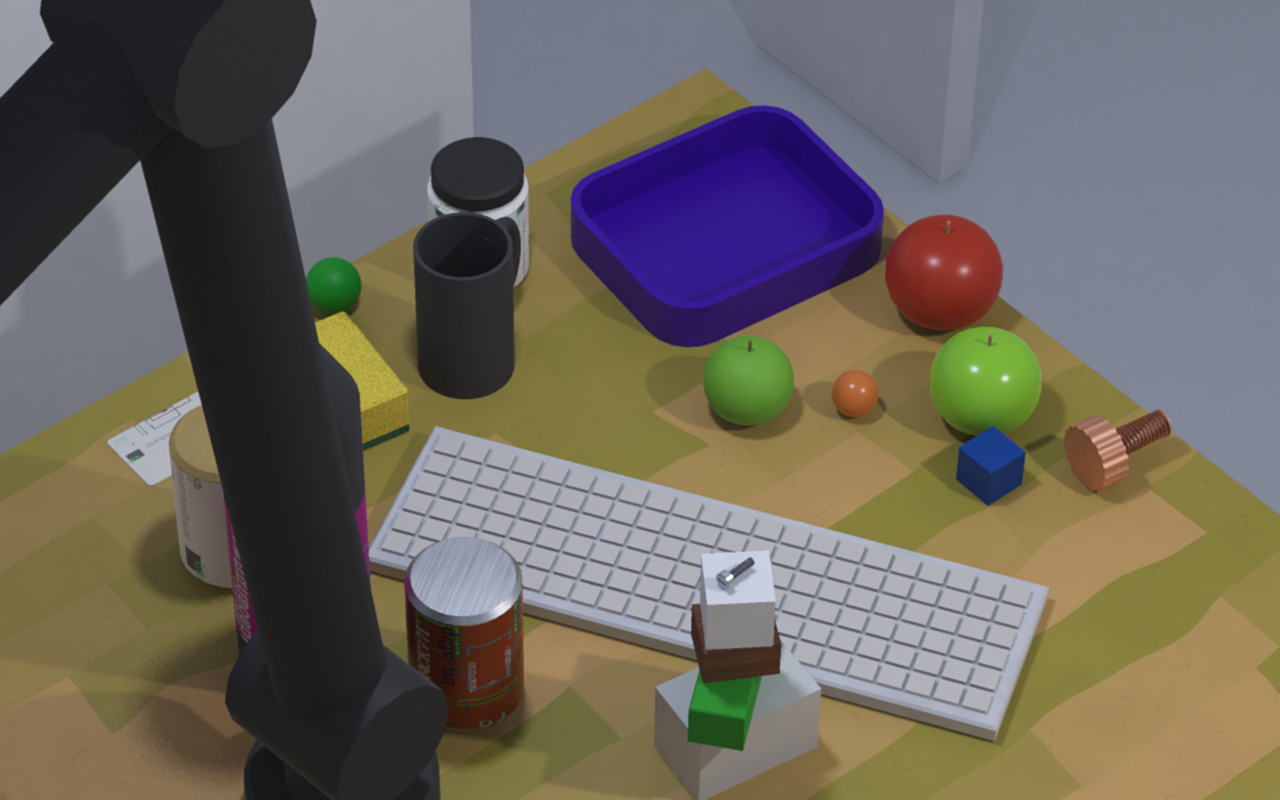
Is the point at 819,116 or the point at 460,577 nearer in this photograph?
the point at 460,577

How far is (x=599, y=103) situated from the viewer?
4282 mm

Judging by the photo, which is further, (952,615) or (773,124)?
(773,124)

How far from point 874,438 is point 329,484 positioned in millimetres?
601

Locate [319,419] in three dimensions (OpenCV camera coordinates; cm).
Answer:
(-17.6, 1.1, 215.4)

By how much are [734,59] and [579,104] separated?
0.187 m

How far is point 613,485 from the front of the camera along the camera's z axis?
2.638m

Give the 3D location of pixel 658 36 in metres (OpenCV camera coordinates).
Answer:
(0.021, -0.404, 4.362)

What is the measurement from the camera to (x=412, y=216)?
3.345 metres

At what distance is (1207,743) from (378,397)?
60.2 cm

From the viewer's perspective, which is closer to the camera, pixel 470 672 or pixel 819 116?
pixel 470 672

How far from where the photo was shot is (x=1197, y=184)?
165.43 inches

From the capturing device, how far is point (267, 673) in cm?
236.8

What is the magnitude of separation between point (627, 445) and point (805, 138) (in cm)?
30.8

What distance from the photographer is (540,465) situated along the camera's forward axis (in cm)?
265.0

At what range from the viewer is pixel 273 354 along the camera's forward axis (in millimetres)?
2091

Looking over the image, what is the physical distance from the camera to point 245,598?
247.3 centimetres
